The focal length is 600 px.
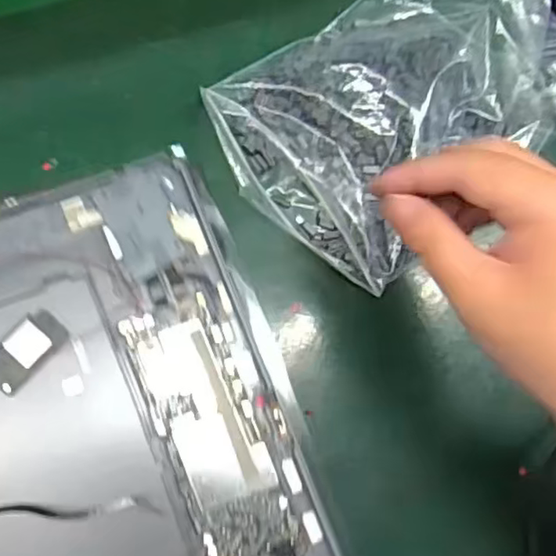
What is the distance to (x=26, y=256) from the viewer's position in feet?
0.898

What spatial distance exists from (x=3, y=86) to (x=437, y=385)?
0.306 metres

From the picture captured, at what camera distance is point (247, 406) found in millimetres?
279

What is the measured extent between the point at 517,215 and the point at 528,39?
0.159 m

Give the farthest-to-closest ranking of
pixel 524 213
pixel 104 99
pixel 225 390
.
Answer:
pixel 104 99 → pixel 225 390 → pixel 524 213

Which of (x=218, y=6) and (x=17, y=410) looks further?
(x=218, y=6)

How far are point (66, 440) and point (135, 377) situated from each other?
1.68 inches

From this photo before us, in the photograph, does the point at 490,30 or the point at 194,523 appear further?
the point at 490,30

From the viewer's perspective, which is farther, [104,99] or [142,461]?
[104,99]

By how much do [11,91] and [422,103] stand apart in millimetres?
229

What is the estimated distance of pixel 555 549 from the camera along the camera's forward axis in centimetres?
34.3

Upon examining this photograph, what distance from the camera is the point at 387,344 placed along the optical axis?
37.6cm

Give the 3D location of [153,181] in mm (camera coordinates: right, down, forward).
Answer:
(-61, -45, 292)

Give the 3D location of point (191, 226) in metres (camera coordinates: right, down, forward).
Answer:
(-0.043, -0.024, 0.296)

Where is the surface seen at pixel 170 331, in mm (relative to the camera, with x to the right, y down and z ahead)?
(-51, 26, 278)

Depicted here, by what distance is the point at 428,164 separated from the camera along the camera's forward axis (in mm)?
270

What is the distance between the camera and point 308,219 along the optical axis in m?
0.365

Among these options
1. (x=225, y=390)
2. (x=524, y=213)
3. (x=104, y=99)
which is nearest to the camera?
(x=524, y=213)

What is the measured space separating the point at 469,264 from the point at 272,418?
108mm

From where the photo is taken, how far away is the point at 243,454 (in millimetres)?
271

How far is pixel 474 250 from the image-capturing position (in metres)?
0.257

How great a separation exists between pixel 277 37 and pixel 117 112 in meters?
0.107

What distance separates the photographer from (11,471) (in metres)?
0.248
